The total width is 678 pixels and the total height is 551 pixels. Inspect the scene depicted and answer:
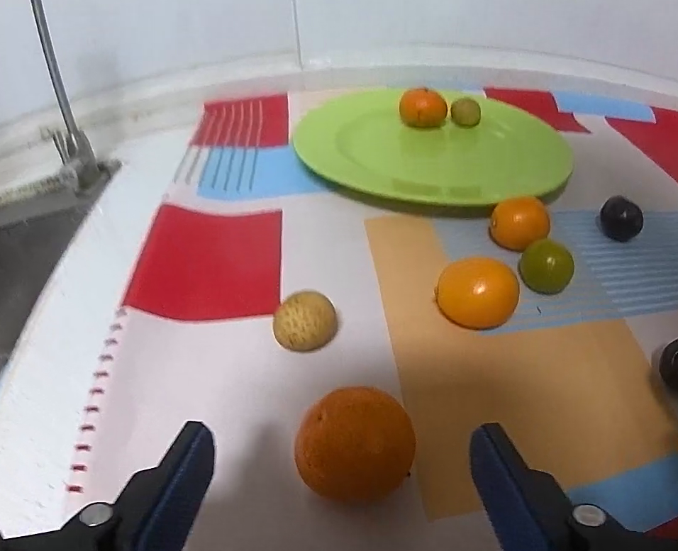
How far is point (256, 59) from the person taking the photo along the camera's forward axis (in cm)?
40.4

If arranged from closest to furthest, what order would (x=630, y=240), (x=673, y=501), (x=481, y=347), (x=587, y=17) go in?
(x=673, y=501) < (x=481, y=347) < (x=630, y=240) < (x=587, y=17)

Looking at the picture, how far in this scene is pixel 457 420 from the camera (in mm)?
158

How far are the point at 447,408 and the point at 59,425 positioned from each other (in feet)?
0.570

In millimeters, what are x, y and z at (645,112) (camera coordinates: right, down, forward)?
(373, -211, 414)

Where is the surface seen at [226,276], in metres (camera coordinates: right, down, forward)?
(-0.060, 0.000, 0.230)

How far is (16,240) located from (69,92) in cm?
17.3

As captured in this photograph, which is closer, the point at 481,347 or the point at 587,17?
the point at 481,347

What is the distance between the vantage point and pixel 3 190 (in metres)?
0.390

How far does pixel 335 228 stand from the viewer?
0.259m

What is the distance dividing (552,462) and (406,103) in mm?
299

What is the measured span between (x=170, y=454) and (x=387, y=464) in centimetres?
6.4

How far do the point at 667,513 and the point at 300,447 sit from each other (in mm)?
146

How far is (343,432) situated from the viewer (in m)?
0.123

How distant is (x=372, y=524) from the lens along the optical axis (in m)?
0.130

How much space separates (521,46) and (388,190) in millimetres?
305

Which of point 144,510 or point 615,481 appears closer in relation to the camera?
point 144,510

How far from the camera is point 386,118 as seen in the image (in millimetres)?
367

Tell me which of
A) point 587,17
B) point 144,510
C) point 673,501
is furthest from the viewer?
point 587,17

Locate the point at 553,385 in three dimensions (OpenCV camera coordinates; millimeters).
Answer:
(92, 46, 167)

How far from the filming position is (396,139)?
0.340 metres

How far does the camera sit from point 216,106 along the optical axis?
1.330ft

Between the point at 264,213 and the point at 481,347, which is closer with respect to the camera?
the point at 481,347
